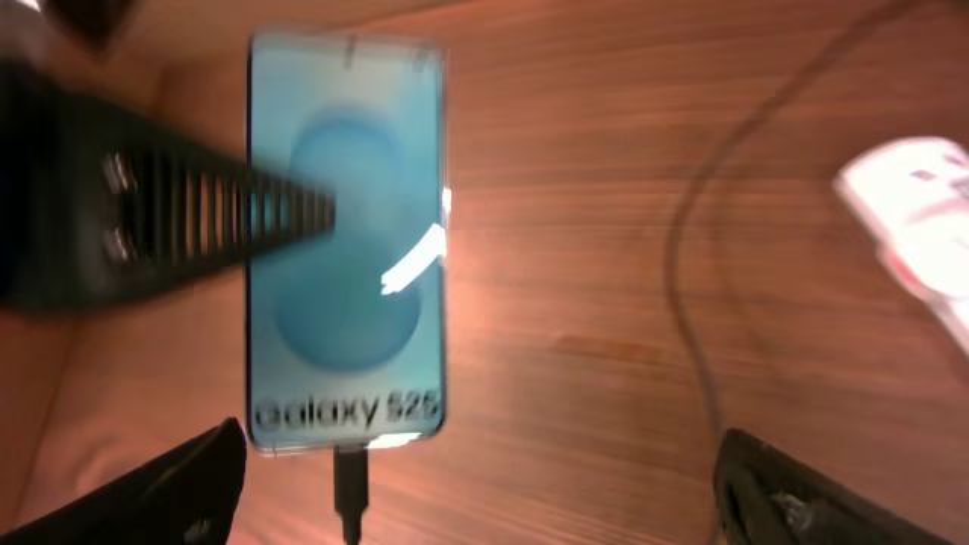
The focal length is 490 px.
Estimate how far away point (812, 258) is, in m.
0.361
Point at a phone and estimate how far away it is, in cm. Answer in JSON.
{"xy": [344, 292], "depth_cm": 17.7}
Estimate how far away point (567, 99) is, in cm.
48.5
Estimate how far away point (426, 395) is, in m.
0.183
